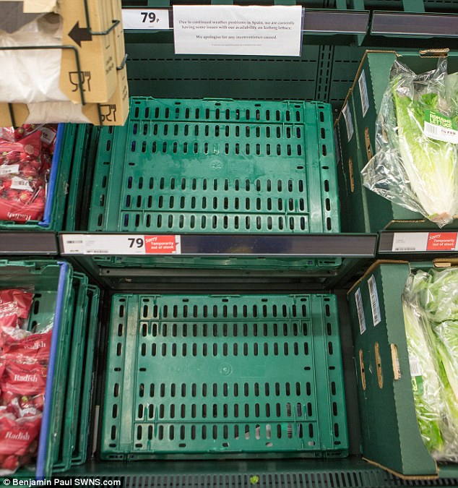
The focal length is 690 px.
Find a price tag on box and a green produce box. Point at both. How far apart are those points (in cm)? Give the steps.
Price tag on box: at (121, 244), depth ~ 143.7 cm
Green produce box: at (350, 173), depth ~ 165.4 cm
Gap in the image plane ~ 53.9 cm
Depth gap = 165.4 - 143.7 = 21.7 cm
Straight-line distance = sqrt(gap in the image plane**2 + depth gap**2) = sqrt(53.9**2 + 21.7**2) = 58.1 cm
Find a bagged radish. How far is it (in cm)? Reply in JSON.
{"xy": [29, 347], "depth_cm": 151.7}
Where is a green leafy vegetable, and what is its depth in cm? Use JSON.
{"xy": [424, 379], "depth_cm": 143.8}
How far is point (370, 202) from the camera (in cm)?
151.1
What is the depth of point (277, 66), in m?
1.708
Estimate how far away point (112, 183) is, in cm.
158.0
